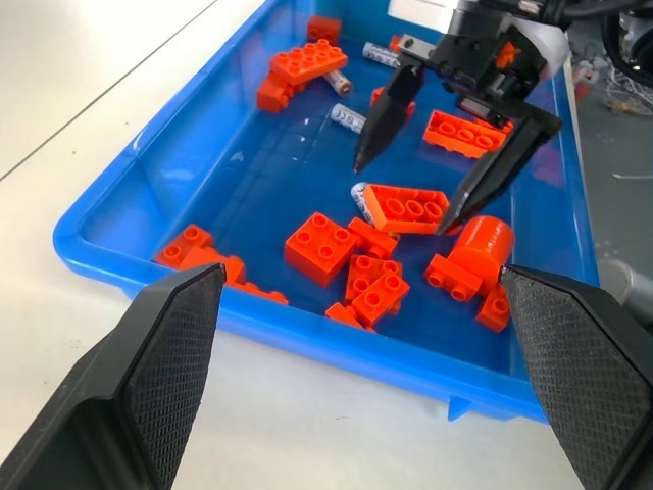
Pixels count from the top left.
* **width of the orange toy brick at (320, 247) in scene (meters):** 0.03
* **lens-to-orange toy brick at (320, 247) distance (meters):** 0.22
